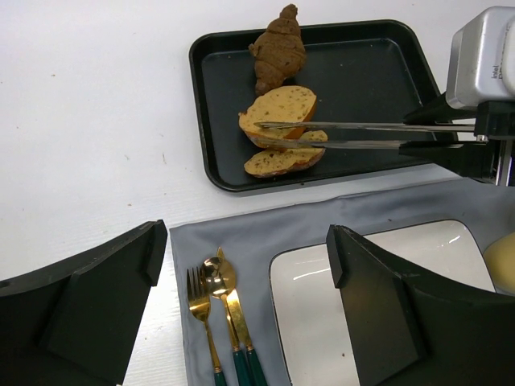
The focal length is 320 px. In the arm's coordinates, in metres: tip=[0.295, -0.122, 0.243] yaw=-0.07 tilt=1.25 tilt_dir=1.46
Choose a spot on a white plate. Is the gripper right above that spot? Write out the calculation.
White plate: at (310, 317)
Where the gripper would land: (233, 278)
Offset right in the picture ≈ 0.085 m
Offset up in the picture ≈ -0.039 m
Picture right, in the arm's axes = (cos(yaw), sin(yaw)) = (cos(-0.07), sin(-0.07)) = (0.998, -0.070)
Picture up, in the arm's axes = (-sin(yaw), cos(yaw)) = (0.070, 0.998)
Move = offset right · picture right + offset up · picture up = 0.085 · (0.998, -0.070) + (-0.039) · (0.070, 0.998) = (0.082, -0.045) m
Target = tip + move = (0.295, -0.122) + (0.082, -0.045) = (0.377, -0.167) m
Length of the move = √(0.082² + (-0.045)²) = 0.094 m
Lined up (within 0.02 m)? 0.094 ≥ 0.02, so no
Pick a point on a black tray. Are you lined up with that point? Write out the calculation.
Black tray: at (367, 71)
Where the gripper would land: (233, 278)
Offset right in the picture ≈ 0.192 m
Offset up in the picture ≈ 0.305 m
Picture right, in the arm's axes = (cos(yaw), sin(yaw)) = (cos(-0.07), sin(-0.07)) = (0.998, -0.070)
Picture up, in the arm's axes = (-sin(yaw), cos(yaw)) = (0.070, 0.998)
Move = offset right · picture right + offset up · picture up = 0.192 · (0.998, -0.070) + 0.305 · (0.070, 0.998) = (0.213, 0.291) m
Target = tip + move = (0.295, -0.122) + (0.213, 0.291) = (0.508, 0.169) m
Length of the move = √(0.213² + 0.291²) = 0.361 m
Lined up (within 0.02 m)? 0.361 ≥ 0.02, so no
